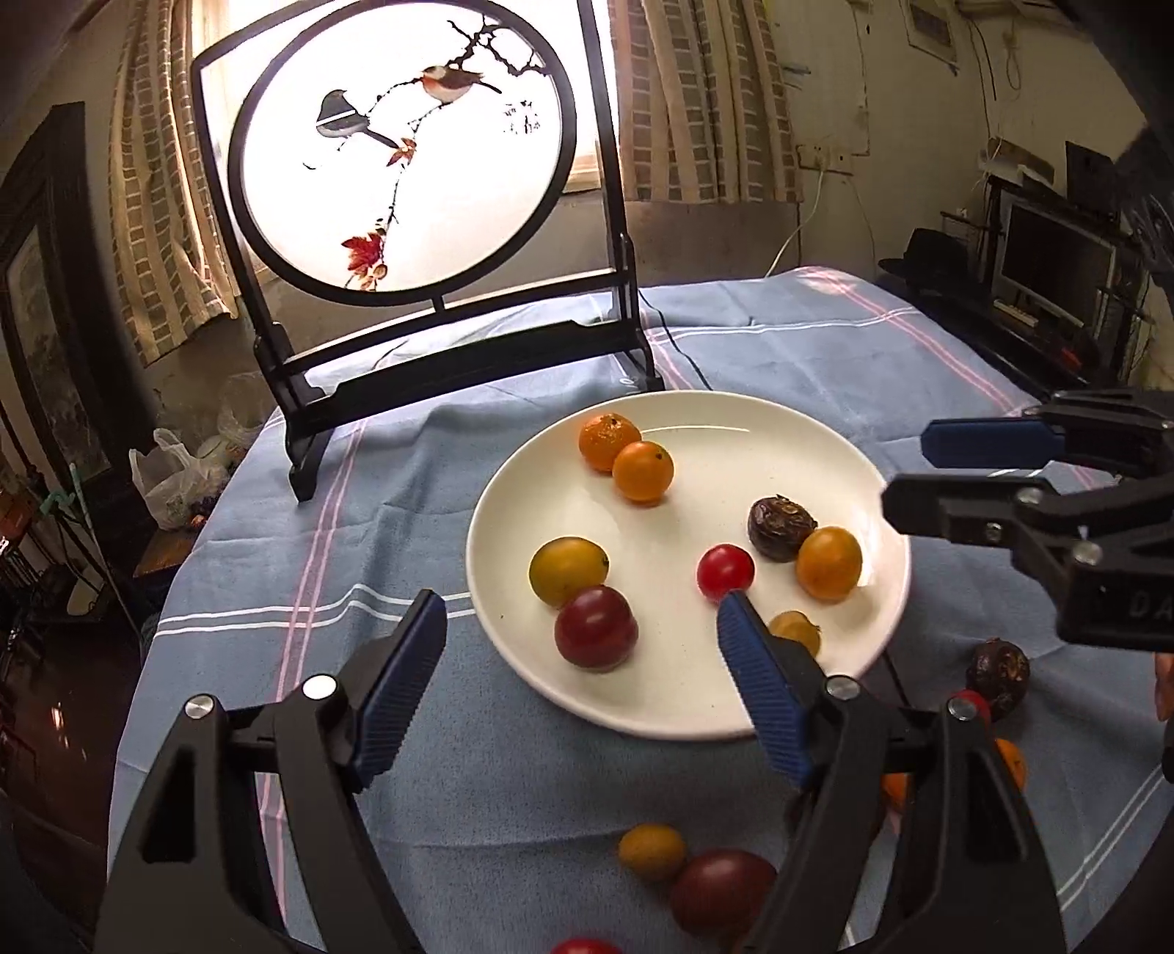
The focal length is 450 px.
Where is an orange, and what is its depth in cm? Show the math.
Location: (642, 468)
Edge pixels: (625, 496), (660, 446)
Apparent size = √((660 - 625)² + (496 - 446)²) = 61 px
Real size ≈ 3.8 cm
Depth = focal length · real size / apparent size = 450 · 3.8 / 61 = 28.0 cm
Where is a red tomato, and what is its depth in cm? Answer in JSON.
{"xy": [727, 568], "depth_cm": 21.4}
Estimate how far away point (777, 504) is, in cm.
24.3
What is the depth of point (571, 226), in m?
0.95
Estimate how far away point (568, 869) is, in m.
0.14
